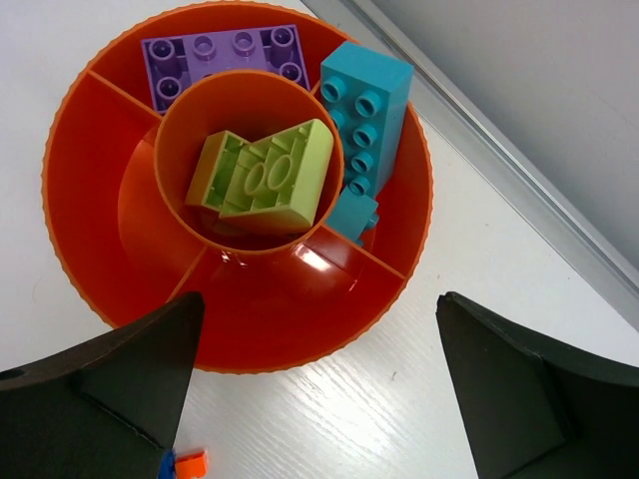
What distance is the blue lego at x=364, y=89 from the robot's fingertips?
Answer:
83 millimeters
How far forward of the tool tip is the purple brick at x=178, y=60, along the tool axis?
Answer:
75 millimeters
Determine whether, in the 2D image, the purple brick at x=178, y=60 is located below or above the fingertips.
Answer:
above
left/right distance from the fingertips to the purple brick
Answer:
left by 55 millimeters
